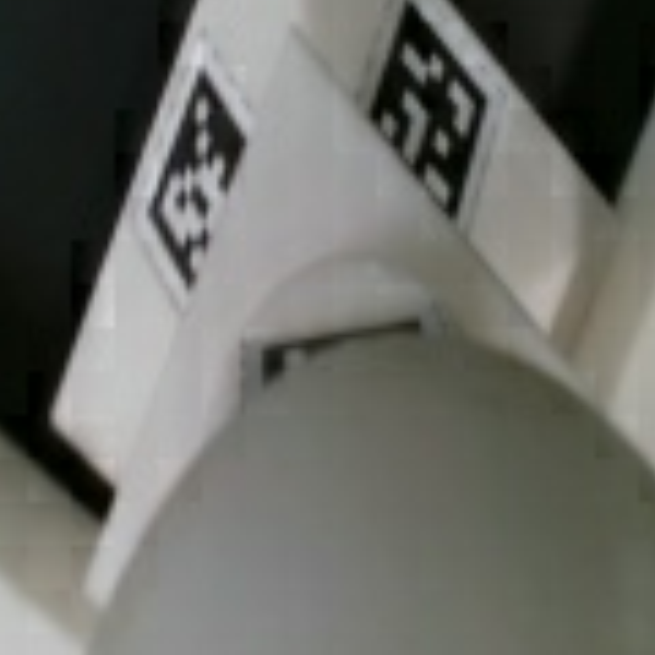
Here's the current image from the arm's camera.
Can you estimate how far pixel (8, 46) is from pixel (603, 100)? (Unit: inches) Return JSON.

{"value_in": 4.9}

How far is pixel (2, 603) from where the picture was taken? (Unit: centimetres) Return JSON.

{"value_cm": 16.7}

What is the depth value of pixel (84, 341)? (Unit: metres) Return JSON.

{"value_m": 0.181}

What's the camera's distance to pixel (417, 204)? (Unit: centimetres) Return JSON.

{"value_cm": 12.5}

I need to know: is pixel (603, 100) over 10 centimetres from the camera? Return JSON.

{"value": true}

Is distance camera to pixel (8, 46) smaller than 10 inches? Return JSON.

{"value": true}

